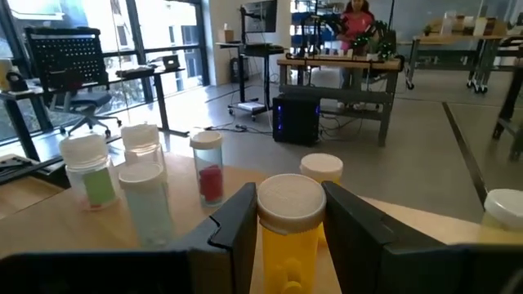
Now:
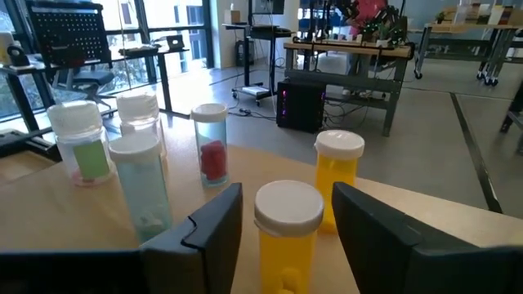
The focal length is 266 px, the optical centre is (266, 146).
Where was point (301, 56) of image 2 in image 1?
[295, 71]
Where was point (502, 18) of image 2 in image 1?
[486, 29]
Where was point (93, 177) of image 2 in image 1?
[100, 202]
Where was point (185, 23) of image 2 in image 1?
[180, 42]
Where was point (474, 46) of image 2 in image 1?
[462, 56]
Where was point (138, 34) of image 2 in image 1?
[134, 55]
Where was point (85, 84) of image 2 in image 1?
[82, 106]
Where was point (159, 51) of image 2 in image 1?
[155, 71]
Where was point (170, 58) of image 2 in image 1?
[166, 77]
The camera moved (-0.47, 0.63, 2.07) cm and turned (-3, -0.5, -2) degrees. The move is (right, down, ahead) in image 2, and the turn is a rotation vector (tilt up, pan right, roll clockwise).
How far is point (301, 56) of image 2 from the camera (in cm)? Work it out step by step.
Same point in image 1: (295, 71)
Lens distortion: small
Without the rotation = (295, 71) rotated by (3, 0.5, 2) degrees = (301, 57)
Parallax in y = 57 - 56 = 1 px, too small to triangulate
Estimated depth ≈ 340.5 cm
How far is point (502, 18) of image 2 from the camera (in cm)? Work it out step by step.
Same point in image 1: (486, 29)
Lens distortion: small
Without the rotation = (486, 29) rotated by (3, 0.5, 2) degrees = (500, 19)
Parallax in x = 500 - 502 = -2 px, too small to triangulate
Estimated depth ≈ 427.3 cm
